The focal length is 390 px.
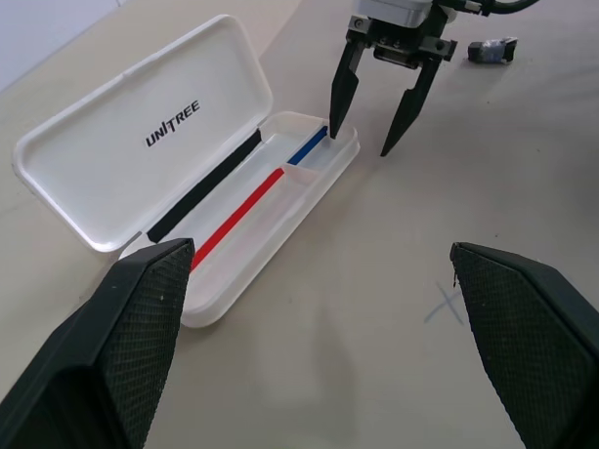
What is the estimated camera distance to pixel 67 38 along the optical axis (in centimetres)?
60.4

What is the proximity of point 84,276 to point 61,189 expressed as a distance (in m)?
0.08

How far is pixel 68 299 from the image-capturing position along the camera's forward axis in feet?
0.88

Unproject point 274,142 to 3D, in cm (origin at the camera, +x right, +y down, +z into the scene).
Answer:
(-2.3, -7.5, 35.3)

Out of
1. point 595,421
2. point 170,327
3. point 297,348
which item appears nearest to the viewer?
point 595,421

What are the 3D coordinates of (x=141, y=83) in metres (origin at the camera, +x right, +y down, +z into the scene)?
(-0.101, -0.091, 0.245)

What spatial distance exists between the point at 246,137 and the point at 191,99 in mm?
66

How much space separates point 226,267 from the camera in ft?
0.85

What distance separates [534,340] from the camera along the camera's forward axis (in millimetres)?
69

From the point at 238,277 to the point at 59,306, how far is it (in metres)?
0.14

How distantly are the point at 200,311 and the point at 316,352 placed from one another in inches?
2.85

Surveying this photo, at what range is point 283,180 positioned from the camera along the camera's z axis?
31.1 centimetres

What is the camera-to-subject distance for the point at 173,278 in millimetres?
86

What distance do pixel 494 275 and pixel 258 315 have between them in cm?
16.5

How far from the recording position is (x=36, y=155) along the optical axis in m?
0.21

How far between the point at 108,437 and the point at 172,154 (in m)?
0.24

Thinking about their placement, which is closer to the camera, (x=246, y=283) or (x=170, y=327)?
(x=170, y=327)

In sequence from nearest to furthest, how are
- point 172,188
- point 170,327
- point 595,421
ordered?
point 595,421 → point 170,327 → point 172,188

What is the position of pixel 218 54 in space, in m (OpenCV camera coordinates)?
(-0.061, -0.128, 0.289)

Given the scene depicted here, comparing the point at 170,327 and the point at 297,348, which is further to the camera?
the point at 297,348

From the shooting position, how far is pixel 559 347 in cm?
6.3

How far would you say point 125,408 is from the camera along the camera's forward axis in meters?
0.06

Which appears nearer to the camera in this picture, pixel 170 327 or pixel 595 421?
pixel 595 421
